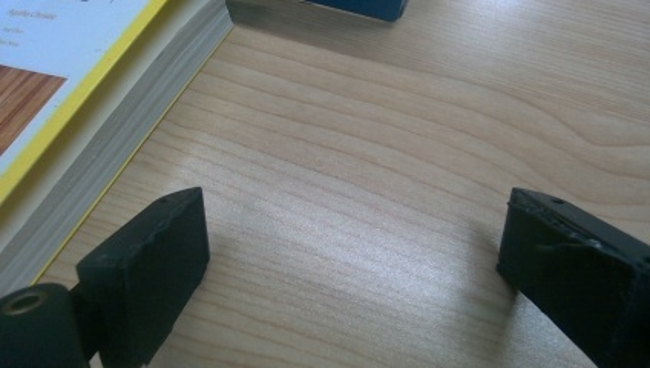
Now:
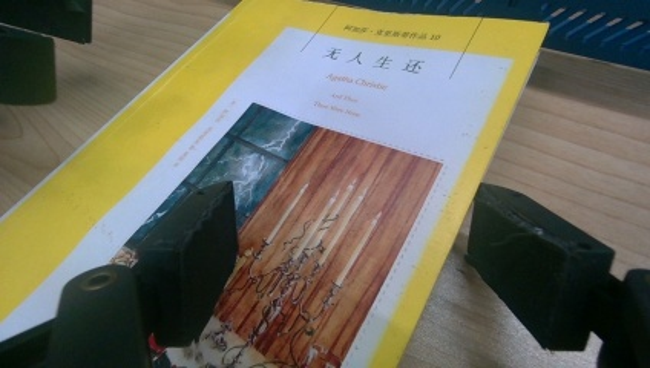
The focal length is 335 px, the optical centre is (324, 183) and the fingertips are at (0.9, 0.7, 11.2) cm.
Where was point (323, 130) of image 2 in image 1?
out of view
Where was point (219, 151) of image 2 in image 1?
out of view
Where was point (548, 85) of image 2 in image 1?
[255, 22]
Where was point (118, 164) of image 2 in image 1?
out of view
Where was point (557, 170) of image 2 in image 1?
[239, 96]
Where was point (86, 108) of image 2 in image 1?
out of view
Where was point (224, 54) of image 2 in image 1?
out of view
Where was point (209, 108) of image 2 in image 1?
out of view
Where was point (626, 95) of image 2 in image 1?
[317, 30]
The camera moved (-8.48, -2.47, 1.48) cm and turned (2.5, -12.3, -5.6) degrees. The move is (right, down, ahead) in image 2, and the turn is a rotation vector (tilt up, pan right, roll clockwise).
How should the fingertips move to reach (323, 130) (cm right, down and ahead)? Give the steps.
Match in image 1: out of view, so can't triangulate
Depth by eye ≈ 11.9 cm
Right of the camera = (x - centre x) * depth / focal length = (323 - 324) * 11.9 / 335 = 0.0 cm
Down from the camera = (y - centre y) * depth / focal length = (130 - 183) * 11.9 / 335 = -1.9 cm
Offset = (right, down, depth) - fingertips = (0.0, -1.9, 11.9) - (0.9, 0.7, 11.2) = (-0.9, -2.6, 0.7) cm
Between the fingers? no
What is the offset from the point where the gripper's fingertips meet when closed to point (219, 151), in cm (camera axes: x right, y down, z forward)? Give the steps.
Match in image 1: out of view, so can't triangulate
Depth by eye ≈ 12.4 cm
Right of the camera = (x - centre x) * depth / focal length = (219 - 324) * 12.4 / 335 = -3.9 cm
Down from the camera = (y - centre y) * depth / focal length = (151 - 183) * 12.4 / 335 = -1.2 cm
Offset = (right, down, depth) - fingertips = (-3.9, -1.2, 12.4) - (0.9, 0.7, 11.2) = (-4.8, -1.9, 1.2) cm
Between the fingers? no
